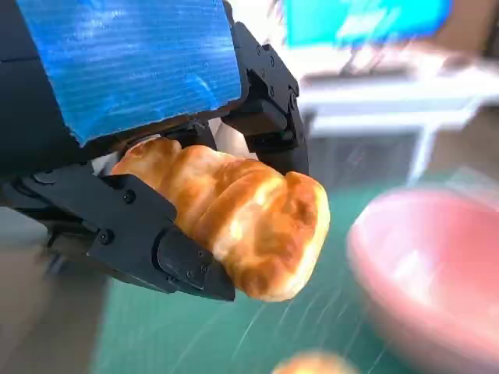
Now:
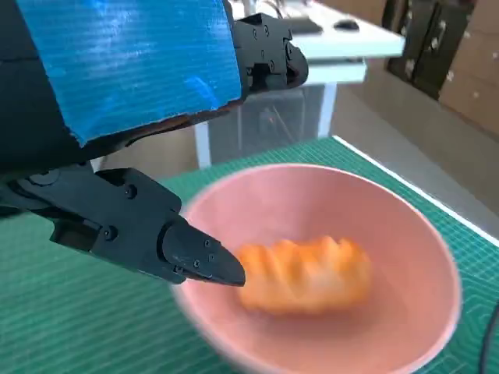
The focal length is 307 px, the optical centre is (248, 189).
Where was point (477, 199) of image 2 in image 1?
out of view
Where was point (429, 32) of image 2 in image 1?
out of view
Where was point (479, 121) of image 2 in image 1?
out of view
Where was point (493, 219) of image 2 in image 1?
out of view
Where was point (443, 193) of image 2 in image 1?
out of view
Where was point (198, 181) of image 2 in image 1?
hidden
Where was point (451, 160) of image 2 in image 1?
out of view
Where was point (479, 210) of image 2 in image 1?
out of view
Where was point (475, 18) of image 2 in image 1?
out of view
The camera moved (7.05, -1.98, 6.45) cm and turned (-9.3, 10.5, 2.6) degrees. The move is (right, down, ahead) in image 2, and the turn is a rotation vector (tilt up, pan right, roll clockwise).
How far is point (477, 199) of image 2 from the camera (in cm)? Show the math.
In image 1: out of view, so can't triangulate
Estimated depth ≈ 149.2 cm
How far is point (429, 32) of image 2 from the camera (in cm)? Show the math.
In image 1: out of view, so can't triangulate
Estimated depth ≈ 251.2 cm
